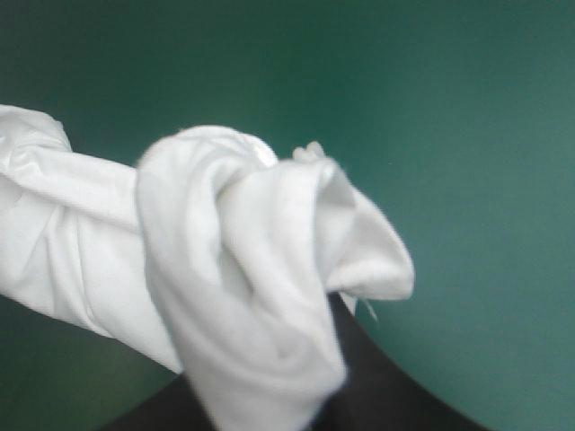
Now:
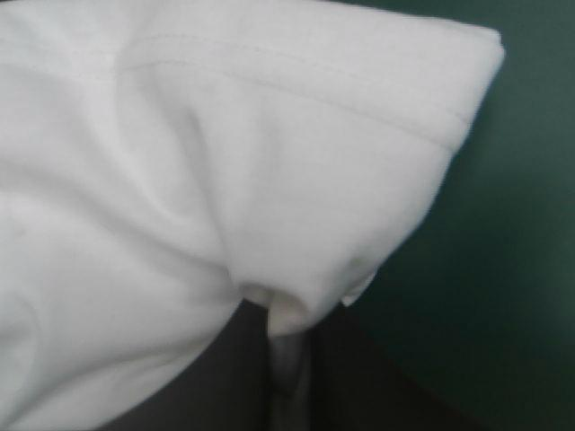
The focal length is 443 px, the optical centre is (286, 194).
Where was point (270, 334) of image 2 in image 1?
on the gripper
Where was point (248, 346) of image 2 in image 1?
on the gripper
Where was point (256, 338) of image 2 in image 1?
on the gripper
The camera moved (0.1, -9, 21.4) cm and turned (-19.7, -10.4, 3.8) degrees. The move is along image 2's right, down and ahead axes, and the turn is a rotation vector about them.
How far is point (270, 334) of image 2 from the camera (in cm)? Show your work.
In image 1: it moves with the camera, so can't triangulate
Depth ≈ 9.2 cm
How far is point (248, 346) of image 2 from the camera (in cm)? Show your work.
In image 1: it moves with the camera, so can't triangulate
Depth ≈ 8.4 cm
